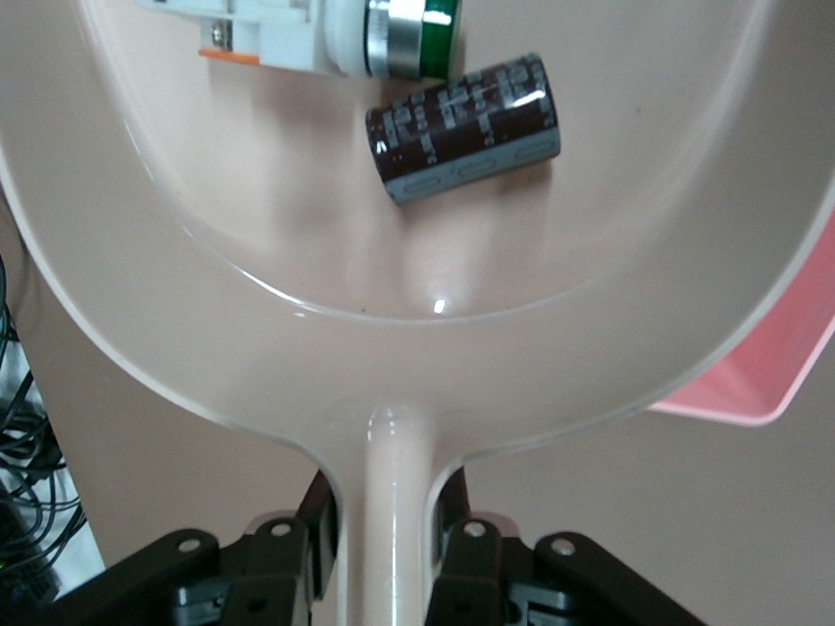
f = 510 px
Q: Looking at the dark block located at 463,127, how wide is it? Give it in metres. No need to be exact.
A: That'd be about 0.03m.
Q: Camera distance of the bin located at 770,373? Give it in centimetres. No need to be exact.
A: Roughly 28cm from the viewpoint.
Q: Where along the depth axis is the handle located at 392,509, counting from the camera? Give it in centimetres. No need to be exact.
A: It's roughly 13cm from the lens.
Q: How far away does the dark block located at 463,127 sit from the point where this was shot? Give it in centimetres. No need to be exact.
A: 16cm, roughly.
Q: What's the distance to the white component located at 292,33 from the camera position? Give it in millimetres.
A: Looks like 147mm.
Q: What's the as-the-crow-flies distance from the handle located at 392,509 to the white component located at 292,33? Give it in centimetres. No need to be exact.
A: About 14cm.
